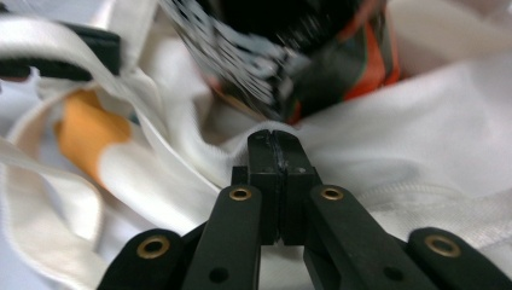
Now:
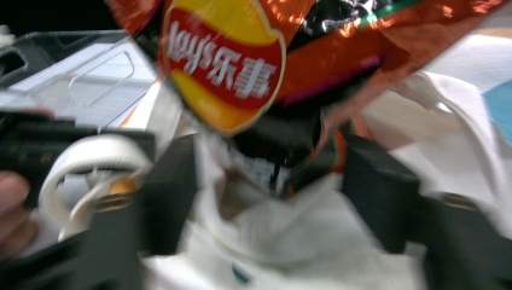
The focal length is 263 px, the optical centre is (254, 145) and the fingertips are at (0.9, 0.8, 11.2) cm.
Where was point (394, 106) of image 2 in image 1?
[426, 24]
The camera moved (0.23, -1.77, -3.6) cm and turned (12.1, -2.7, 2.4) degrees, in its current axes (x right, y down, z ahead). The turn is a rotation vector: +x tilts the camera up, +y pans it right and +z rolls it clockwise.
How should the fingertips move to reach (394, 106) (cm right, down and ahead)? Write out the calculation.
Same point in image 1: (426, 24)
Lens distortion: small
Without the rotation = (426, 24) rotated by (-12.1, 2.7, -2.4) degrees = (427, 77)
Parallax in x = 427 - 394 = 33 px
Pixels from centre = 427 - 254 = 173 px
Depth = (focal length * move right - pixels from centre * move ahead) / parallax = (263 * 0.23 - 173 * (-3.6)) / 33 = (60.49 - (-622.8)) / 33 = 683.29 / 33 = 20.7 cm
Right of the camera = (x - centre x) * depth / focal length = (394 - 254) * 20.7 / 263 = 11.0 cm
Down from the camera = (y - centre y) * depth / focal length = (106 - 145) * 20.7 / 263 = -3.1 cm
From the fingertips = (right, down, depth) - fingertips = (11.0, -3.1, 20.7) - (0.9, 0.8, 11.2) = (10.1, -3.9, 9.5) cm
Is that point where the fingertips would close? no
